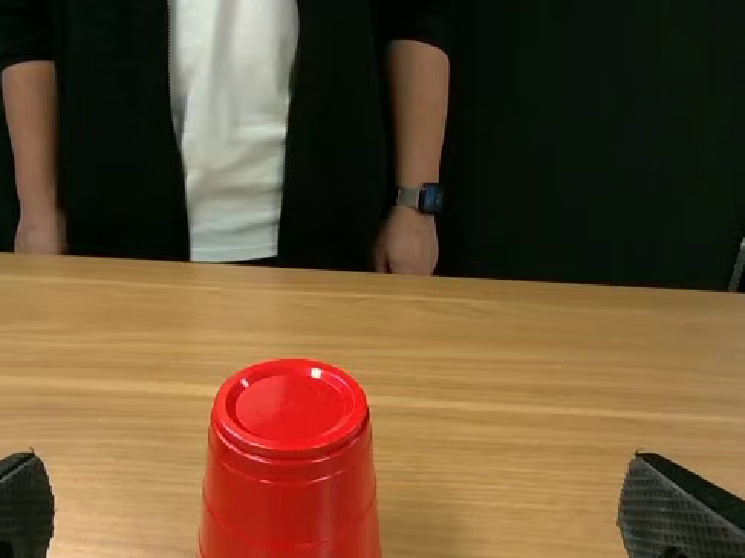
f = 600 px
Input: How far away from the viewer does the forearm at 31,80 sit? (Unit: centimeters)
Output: 66.6 cm.
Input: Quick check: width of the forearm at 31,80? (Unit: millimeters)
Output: 49 mm.
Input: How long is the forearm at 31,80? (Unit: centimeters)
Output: 17.0 cm.
